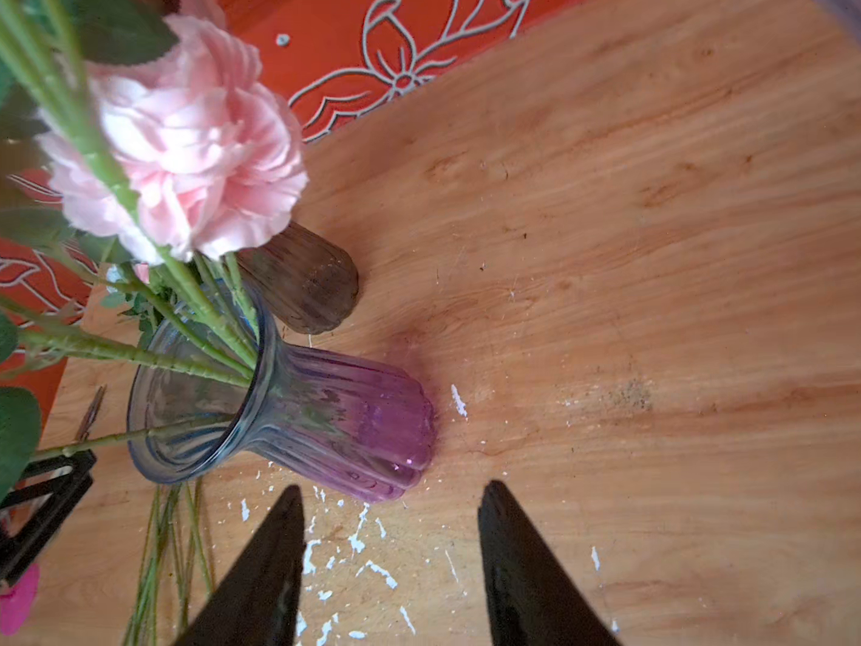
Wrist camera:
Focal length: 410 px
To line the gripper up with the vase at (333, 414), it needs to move 0.04 meters to the left.
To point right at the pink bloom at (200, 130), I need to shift 0.05 meters to the left and 0.07 meters up.
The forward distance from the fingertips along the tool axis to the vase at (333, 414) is 0.13 meters.
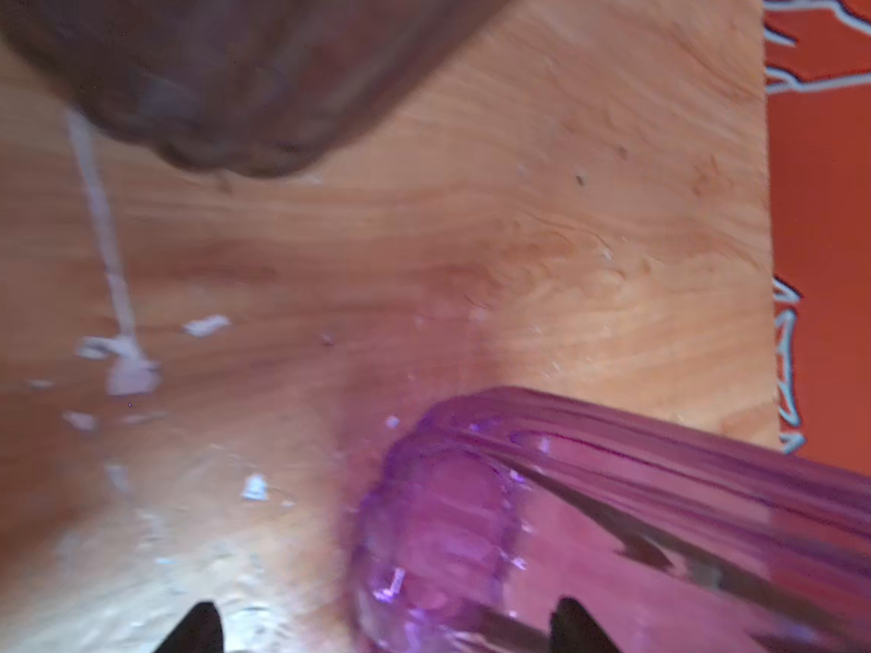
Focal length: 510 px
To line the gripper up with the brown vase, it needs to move 0.02 meters to the left.
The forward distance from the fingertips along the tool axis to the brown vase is 0.03 meters.
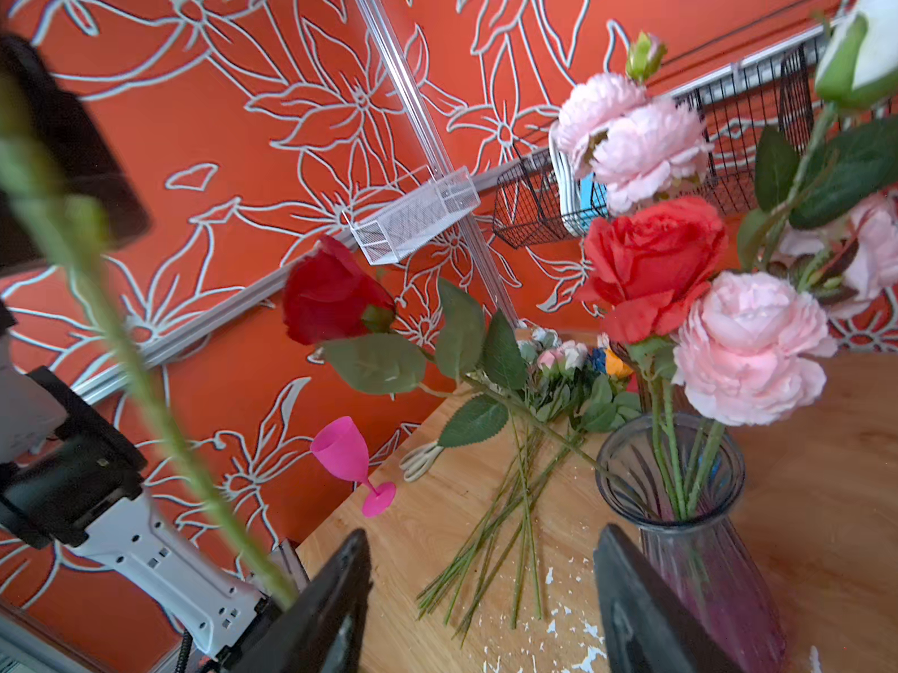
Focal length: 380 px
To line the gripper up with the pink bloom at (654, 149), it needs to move 0.11 meters to the right.
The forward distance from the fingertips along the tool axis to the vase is 0.11 meters.
